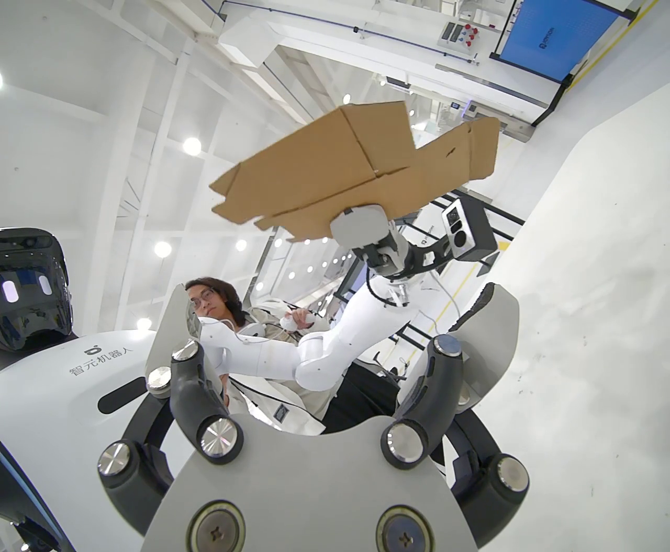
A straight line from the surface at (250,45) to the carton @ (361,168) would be 3.44 m long.
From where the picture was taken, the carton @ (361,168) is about 0.20 m away.
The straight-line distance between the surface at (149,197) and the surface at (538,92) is 5.14 m.
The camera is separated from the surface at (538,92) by 3.04 m.
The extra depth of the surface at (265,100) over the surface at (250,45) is 0.87 m.
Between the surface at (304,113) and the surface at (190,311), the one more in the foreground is the surface at (190,311).
